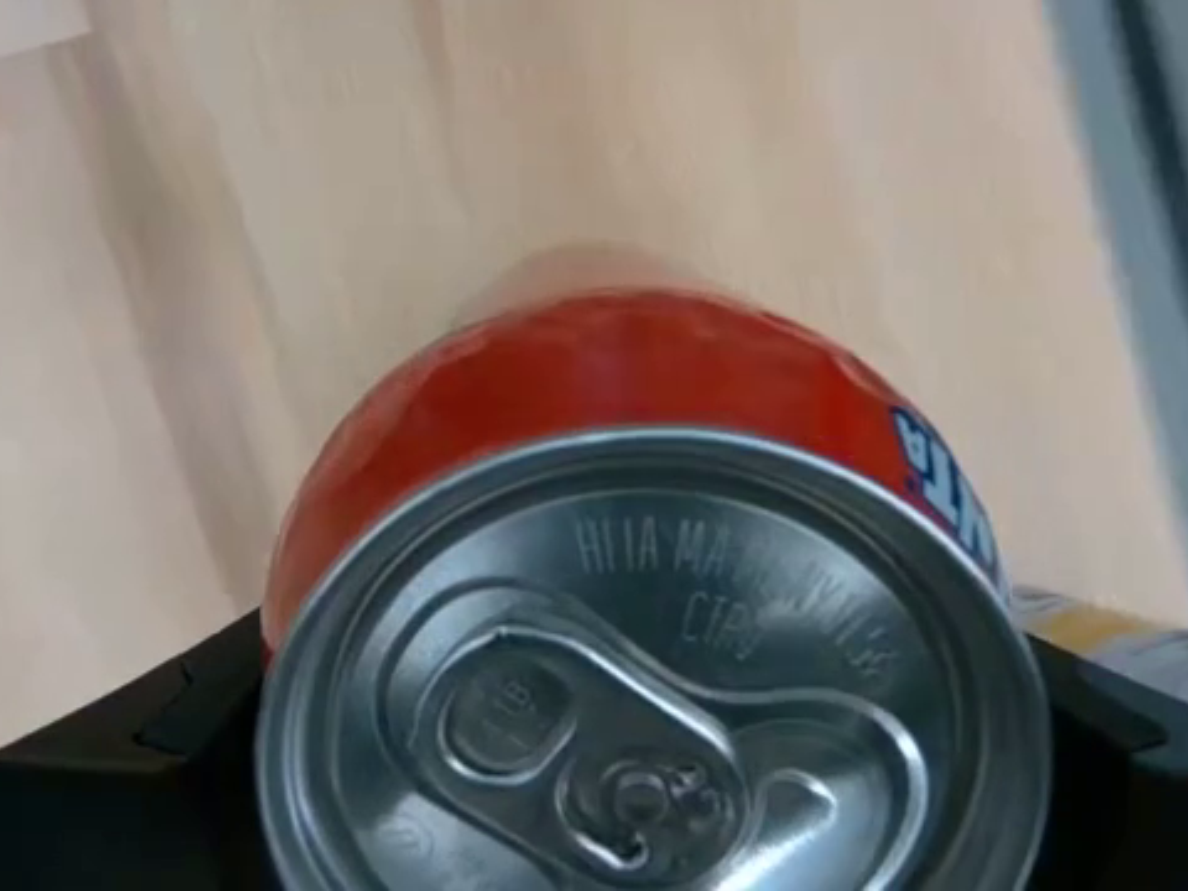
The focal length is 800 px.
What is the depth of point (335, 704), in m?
0.067
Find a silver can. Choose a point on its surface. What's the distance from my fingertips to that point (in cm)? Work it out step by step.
Where the fingertips would meet: at (607, 587), depth: about 10.9 cm
Silver can: at (654, 671), depth: about 6.7 cm
Forward = object depth - fingertip depth = 6.7 - 10.9 = -4.2 cm
Right of the fingertips: about 0.0 cm
Down from the fingertips: about 0.0 cm
Straight-line distance = sqrt(forward^2 + right^2 + down^2) = sqrt((-4.2)^2 + 0.0^2 + 0.0^2) = 4.2 cm
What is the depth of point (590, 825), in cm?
6.8
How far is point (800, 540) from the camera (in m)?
0.066
